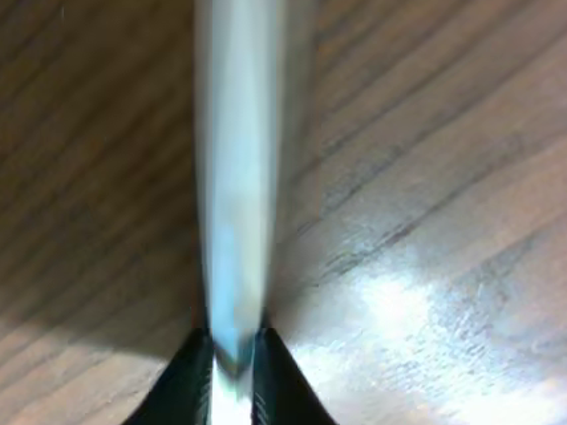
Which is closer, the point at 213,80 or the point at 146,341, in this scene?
the point at 213,80

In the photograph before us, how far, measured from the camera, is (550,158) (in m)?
0.088

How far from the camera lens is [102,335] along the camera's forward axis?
0.092 metres

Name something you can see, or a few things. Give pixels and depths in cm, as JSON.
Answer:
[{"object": "white spoon", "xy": [247, 125], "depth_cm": 7.8}]

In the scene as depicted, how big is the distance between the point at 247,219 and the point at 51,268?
42mm

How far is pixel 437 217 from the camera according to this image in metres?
0.090

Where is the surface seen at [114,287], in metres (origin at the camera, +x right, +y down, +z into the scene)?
(-0.036, 0.016, 0.088)

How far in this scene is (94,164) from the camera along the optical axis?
0.254ft

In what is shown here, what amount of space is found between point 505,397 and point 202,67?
0.342 ft

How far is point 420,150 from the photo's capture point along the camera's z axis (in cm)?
8.4

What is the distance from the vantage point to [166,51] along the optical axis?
0.071 meters

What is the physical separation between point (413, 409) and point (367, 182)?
6.1 centimetres

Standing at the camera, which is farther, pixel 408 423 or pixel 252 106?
pixel 408 423

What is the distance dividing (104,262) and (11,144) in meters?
0.029

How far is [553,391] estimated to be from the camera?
0.112 meters

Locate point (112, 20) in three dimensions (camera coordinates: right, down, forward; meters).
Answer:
(-0.029, -0.032, 0.068)

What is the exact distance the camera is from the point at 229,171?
0.080 metres
